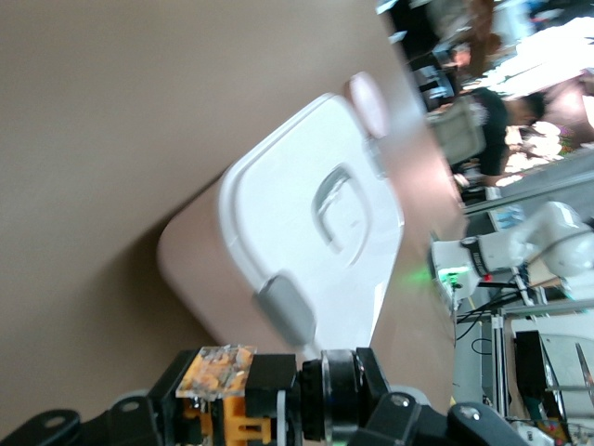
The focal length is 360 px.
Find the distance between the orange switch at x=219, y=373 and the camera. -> 12.9 cm
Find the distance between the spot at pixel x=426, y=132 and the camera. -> 159.6 cm
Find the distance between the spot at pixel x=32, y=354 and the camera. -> 27.6 cm
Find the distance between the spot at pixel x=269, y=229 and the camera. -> 30.2 cm
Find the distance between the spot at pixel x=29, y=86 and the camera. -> 32.5 cm
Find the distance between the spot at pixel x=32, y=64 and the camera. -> 33.3 cm
